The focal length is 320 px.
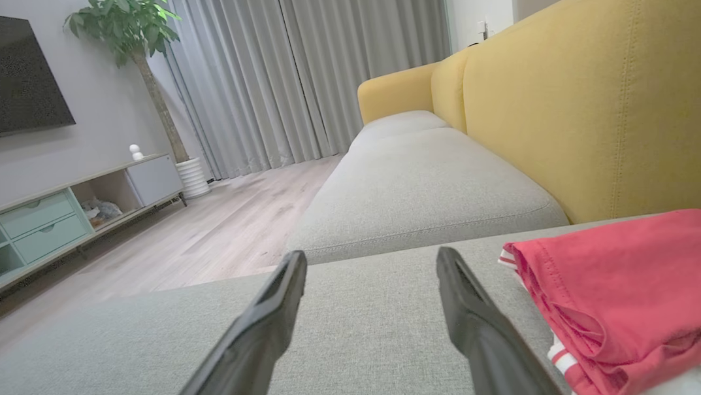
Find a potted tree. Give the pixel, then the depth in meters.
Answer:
(131, 24), 2.847 meters

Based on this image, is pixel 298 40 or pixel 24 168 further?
pixel 298 40

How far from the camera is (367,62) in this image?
3506 millimetres

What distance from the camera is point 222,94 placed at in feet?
12.331

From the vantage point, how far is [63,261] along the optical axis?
2.238m

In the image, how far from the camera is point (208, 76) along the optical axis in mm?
3716

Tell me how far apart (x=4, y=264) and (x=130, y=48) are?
210.3 cm

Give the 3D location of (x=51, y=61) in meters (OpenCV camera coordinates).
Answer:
(-2.148, -0.978, 2.436)

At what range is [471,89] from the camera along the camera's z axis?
1314 mm

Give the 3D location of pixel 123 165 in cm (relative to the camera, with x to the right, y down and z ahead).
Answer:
(-163.9, -22.4, 241.8)

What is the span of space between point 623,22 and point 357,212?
0.505 m

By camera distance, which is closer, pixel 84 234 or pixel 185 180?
pixel 84 234

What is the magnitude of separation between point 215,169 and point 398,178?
3666 millimetres

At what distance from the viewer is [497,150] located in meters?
1.014

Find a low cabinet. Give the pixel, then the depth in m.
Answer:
(46,215), 1.845 m

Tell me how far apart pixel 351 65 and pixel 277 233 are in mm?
2408

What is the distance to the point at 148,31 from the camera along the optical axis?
9.534 ft

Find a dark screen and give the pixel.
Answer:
(0,70)

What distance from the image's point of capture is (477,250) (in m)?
0.383

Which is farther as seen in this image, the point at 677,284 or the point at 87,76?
the point at 87,76
